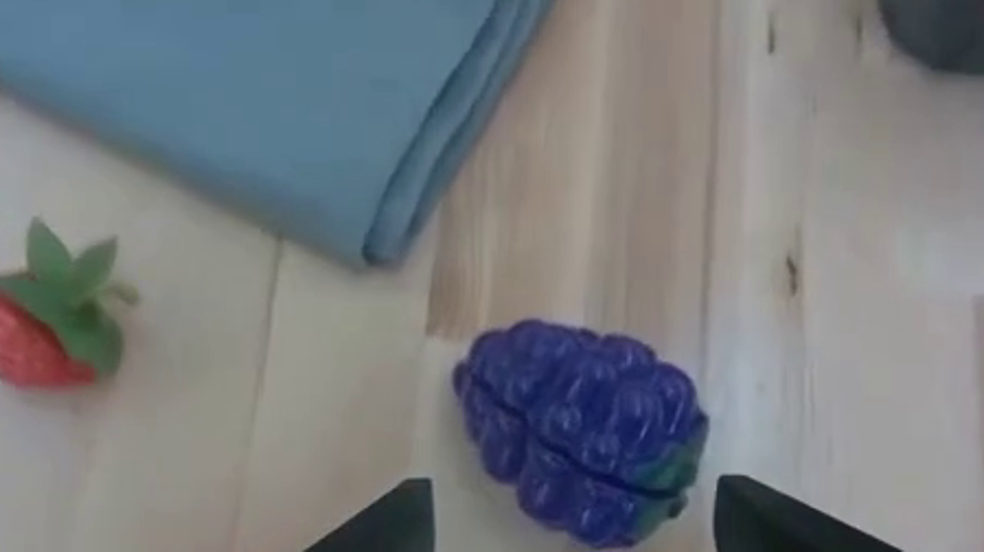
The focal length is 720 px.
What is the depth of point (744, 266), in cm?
20.3
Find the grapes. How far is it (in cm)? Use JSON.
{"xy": [577, 430], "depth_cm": 15.0}
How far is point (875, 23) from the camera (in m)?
0.22
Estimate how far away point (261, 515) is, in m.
0.19
